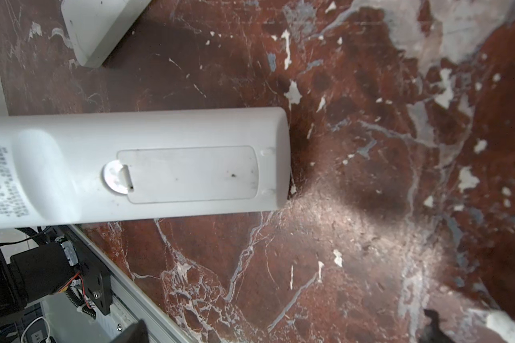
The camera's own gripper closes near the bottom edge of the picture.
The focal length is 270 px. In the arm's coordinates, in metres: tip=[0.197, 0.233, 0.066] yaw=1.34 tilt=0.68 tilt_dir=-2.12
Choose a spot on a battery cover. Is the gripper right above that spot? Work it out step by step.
Battery cover: pixel (186, 175)
Going straight down, the gripper lands at: (344, 261)
Gap right in the picture ≈ -0.056 m
Gap up in the picture ≈ 0.044 m
Picture right, in the arm's axes = (cos(yaw), sin(yaw)) = (cos(1.34), sin(1.34)) = (0.229, 0.973)
Picture up, in the arm's axes = (-sin(yaw), cos(yaw)) = (-0.973, 0.229)
Move = gap right × picture right + gap up × picture up = -0.056 × (0.229, 0.973) + 0.044 × (-0.973, 0.229) = (-0.056, -0.044) m
Target = tip + move = (0.197, 0.233) + (-0.056, -0.044) = (0.141, 0.189) m
Distance to move = √((-0.056)² + (-0.044)²) = 0.071 m
Lined up (within 0.02 m)? 0.071 ≥ 0.02, so no
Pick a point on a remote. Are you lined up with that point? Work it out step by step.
Remote: pixel (153, 165)
Going straight down, the gripper lands at: (344, 261)
Gap right in the picture ≈ -0.066 m
Gap up in the picture ≈ 0.049 m
Picture right, in the arm's axes = (cos(yaw), sin(yaw)) = (cos(1.34), sin(1.34)) = (0.229, 0.973)
Picture up, in the arm's axes = (-sin(yaw), cos(yaw)) = (-0.973, 0.229)
Move = gap right × picture right + gap up × picture up = -0.066 × (0.229, 0.973) + 0.049 × (-0.973, 0.229) = (-0.063, -0.053) m
Target = tip + move = (0.197, 0.233) + (-0.063, -0.053) = (0.134, 0.180) m
Distance to move = √((-0.063)² + (-0.053)²) = 0.082 m
Lined up (within 0.02 m)? 0.082 ≥ 0.02, so no
